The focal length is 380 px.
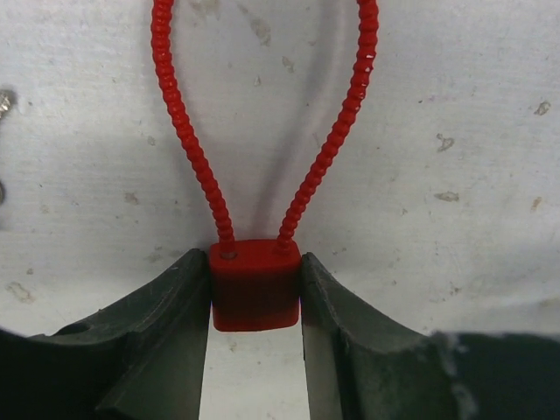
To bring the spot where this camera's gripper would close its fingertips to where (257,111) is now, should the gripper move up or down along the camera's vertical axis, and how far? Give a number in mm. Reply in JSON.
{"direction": "up", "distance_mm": 51}

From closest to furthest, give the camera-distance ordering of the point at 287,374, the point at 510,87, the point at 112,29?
the point at 112,29
the point at 510,87
the point at 287,374

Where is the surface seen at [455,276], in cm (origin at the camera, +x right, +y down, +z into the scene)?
(8.1, 3.1, 17.7)

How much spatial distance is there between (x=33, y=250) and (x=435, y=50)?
0.158 m

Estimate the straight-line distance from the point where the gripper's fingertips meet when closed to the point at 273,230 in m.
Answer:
0.013

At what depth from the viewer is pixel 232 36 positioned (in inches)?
4.45

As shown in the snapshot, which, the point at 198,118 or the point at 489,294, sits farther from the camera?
the point at 489,294

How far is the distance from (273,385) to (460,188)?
5.27 inches

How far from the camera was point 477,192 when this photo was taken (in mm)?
156

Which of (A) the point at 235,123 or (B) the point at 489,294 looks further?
(B) the point at 489,294

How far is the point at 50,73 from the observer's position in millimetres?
109

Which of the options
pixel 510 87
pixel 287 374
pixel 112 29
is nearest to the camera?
pixel 112 29

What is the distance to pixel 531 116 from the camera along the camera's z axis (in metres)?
0.142

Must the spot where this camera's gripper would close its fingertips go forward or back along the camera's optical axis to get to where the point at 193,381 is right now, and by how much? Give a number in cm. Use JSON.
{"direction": "back", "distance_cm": 3.6}

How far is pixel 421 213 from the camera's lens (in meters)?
0.156

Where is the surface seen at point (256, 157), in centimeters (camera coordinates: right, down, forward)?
(-0.8, -1.9, 13.3)

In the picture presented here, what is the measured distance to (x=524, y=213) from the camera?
0.541ft

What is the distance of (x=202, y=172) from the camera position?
121 millimetres

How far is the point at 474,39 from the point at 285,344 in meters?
0.147

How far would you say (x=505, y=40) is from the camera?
12.7 centimetres

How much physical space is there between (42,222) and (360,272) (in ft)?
0.420

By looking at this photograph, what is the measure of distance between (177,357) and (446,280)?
13.4 centimetres

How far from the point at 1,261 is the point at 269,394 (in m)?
0.142

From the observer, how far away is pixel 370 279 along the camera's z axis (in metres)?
0.170

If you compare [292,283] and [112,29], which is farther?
[292,283]

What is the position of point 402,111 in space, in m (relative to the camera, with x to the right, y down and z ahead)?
(0.042, -0.034, 0.133)

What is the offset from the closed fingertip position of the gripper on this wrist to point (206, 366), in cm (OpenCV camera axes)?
(-2.5, 5.8, 3.3)
